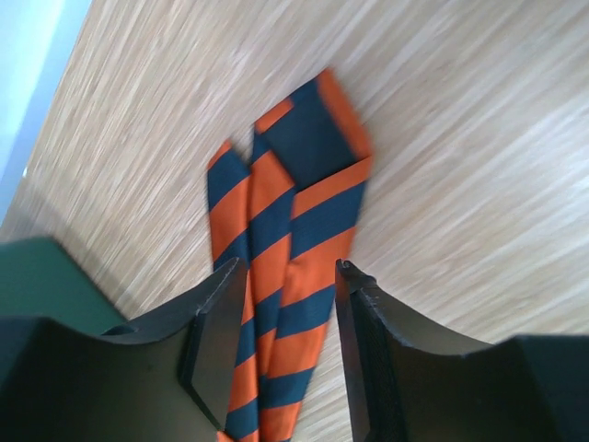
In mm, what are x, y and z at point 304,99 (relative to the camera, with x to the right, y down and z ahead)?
(4, -60, 180)

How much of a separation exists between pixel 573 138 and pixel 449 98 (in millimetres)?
50

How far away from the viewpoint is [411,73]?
0.159 meters

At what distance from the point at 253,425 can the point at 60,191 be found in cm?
22.5

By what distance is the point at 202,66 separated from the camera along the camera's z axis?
0.200 m

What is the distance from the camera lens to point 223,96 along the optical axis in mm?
200

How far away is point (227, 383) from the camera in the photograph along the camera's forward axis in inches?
4.11

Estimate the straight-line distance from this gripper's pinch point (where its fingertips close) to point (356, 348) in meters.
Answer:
0.061

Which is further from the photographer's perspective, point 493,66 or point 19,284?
point 19,284

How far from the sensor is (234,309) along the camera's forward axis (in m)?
0.112

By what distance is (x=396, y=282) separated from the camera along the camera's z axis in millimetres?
187

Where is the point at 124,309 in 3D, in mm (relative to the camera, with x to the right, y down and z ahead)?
(-136, 71, 284)

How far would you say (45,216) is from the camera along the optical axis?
295 mm

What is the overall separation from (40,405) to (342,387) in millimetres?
209

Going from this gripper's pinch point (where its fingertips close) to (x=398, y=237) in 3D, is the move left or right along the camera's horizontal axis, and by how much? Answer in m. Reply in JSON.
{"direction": "right", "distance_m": 0.054}

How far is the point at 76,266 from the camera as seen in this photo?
0.952 ft

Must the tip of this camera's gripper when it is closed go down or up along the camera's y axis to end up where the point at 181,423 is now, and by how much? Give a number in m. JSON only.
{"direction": "down", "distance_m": 0.022}

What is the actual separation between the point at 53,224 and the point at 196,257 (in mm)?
145

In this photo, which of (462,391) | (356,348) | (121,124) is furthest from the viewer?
(121,124)

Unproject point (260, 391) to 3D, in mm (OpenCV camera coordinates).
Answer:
(-23, 110, 231)

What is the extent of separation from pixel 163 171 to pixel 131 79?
0.195ft

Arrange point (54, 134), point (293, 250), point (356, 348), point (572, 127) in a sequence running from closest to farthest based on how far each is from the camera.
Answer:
1. point (356, 348)
2. point (572, 127)
3. point (293, 250)
4. point (54, 134)

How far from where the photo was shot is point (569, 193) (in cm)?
14.7

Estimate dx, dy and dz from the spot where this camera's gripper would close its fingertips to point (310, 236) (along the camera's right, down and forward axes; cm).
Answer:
(1.1, -1.0, 4.6)

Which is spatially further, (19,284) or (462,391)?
(19,284)

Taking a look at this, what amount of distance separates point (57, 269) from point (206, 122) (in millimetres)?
177

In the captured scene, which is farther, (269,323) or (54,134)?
(54,134)
